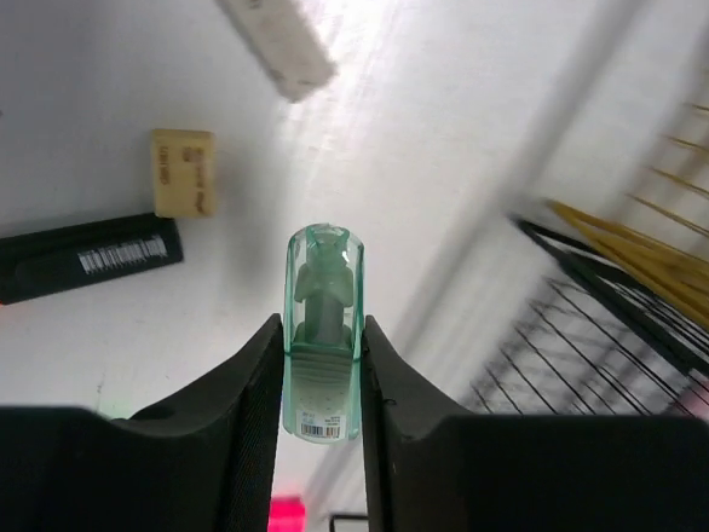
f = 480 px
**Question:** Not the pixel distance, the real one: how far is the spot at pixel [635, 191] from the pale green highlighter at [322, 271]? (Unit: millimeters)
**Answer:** A straight line from the spot at pixel [635, 191] to the pale green highlighter at [322, 271] would be 204mm long.

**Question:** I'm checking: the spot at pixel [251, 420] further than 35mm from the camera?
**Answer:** yes

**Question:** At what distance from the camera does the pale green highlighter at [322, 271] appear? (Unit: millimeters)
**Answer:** The camera sees the pale green highlighter at [322, 271] at a depth of 136mm.

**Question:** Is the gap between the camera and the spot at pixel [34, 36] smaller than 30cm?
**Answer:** yes

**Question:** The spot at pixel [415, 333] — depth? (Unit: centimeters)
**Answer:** From where the picture was taken, the spot at pixel [415, 333] is about 26.7cm away.

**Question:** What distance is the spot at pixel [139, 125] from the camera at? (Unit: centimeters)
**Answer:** Measured from the camera, the spot at pixel [139, 125] is 17.8cm away.

